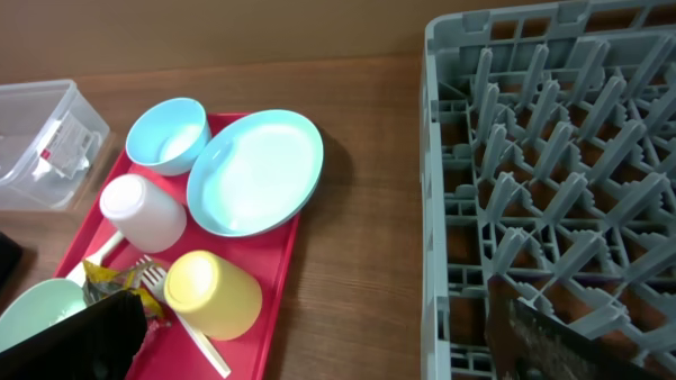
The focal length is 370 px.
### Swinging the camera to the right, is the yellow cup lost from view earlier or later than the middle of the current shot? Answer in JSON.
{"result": "earlier"}

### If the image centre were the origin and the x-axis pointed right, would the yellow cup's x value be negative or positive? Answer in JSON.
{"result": "negative"}

